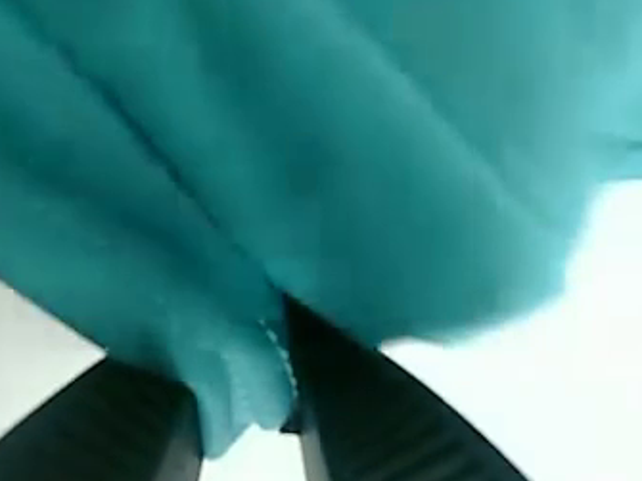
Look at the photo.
### the depth at point [593, 445], in centimetres?
approx. 14.0 centimetres

### Is point [27, 374] or is point [324, 420] the farther one from the camera?
point [27, 374]

### Need the farther of point [294, 474] and point [35, 202] from the camera.
point [294, 474]

### What depth would a depth sensor at the camera report for point [215, 378], in centimetres?
approx. 12.2 centimetres

### Point [117, 294] is how far from the camera, in centimetres?
approx. 12.4 centimetres

